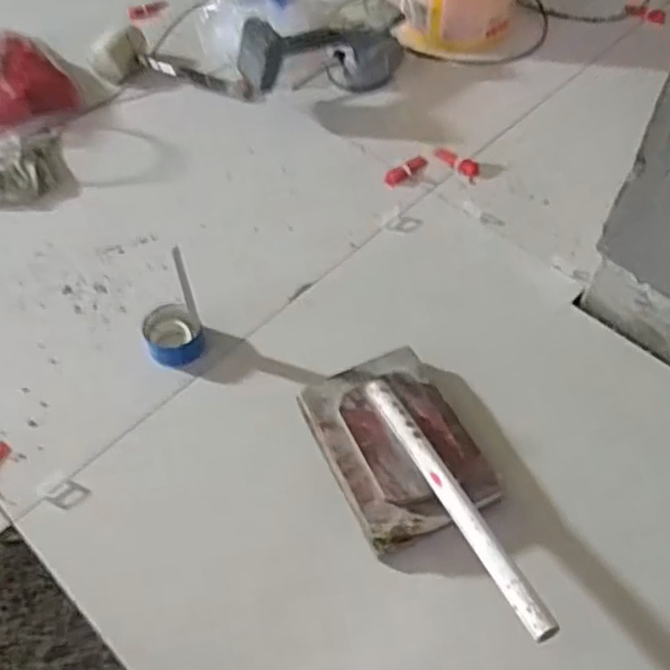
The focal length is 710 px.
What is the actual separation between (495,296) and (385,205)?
0.246 meters

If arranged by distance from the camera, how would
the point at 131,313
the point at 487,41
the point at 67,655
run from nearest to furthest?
1. the point at 67,655
2. the point at 131,313
3. the point at 487,41

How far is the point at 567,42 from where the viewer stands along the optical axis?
1.352 meters

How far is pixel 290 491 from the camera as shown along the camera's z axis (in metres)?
0.840

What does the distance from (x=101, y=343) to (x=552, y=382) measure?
1.969 ft

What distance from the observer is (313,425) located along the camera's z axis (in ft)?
2.775

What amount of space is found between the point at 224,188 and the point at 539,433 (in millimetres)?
624

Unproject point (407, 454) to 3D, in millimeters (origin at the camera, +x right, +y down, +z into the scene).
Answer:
(81, 133, 788)

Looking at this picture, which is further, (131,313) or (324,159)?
(324,159)

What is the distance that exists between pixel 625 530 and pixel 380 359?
0.347 metres

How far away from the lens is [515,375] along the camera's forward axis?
0.891 meters

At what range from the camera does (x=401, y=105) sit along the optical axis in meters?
1.270

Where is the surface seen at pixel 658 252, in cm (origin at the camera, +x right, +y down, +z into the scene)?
(38.1, -9.7, 83.1)

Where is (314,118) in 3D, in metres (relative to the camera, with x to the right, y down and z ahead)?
(-0.036, -0.375, 1.221)

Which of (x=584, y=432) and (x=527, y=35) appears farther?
(x=527, y=35)

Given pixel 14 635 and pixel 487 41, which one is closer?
pixel 14 635

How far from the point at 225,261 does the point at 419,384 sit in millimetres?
364

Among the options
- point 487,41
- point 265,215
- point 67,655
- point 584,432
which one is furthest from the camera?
point 487,41

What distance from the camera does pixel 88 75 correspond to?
1.290 meters

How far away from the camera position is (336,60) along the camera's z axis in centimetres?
126.2

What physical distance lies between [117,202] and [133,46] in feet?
1.159

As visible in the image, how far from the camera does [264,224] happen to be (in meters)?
1.089

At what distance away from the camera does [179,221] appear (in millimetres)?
1096
